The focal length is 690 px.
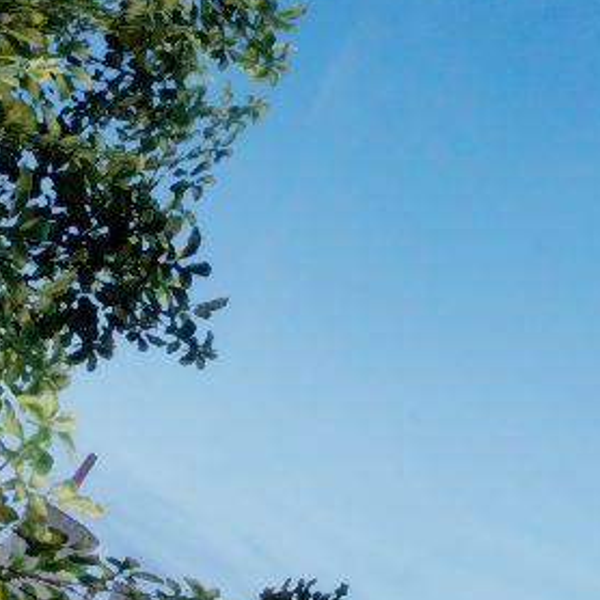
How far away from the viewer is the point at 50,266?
452cm

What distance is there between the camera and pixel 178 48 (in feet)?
19.9

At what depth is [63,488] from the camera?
9.90 ft

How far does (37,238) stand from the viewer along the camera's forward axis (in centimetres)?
341

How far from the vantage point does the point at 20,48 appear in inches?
147

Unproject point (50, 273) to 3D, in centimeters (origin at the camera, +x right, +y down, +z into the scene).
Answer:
(-171, -19, 453)

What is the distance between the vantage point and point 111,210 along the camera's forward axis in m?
4.44

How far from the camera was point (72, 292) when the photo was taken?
15.1 ft

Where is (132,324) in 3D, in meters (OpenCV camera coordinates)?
(-1.12, 0.16, 4.46)

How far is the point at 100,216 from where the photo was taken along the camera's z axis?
4055 millimetres

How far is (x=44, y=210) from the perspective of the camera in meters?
4.39
